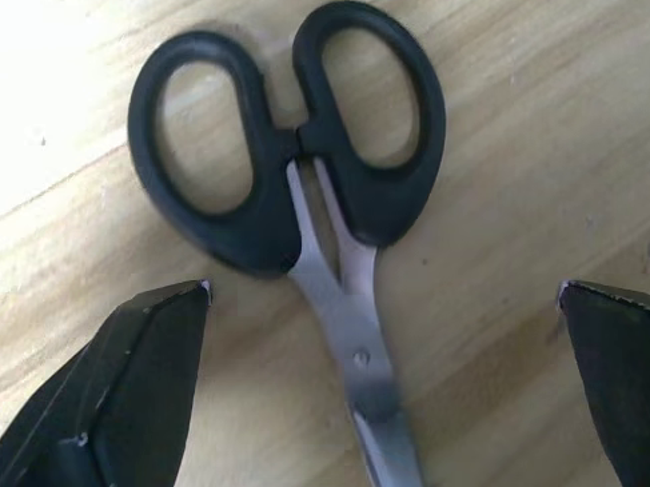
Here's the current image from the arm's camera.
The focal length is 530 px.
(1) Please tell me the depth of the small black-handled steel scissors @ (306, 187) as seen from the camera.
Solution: 11.6 cm from the camera.
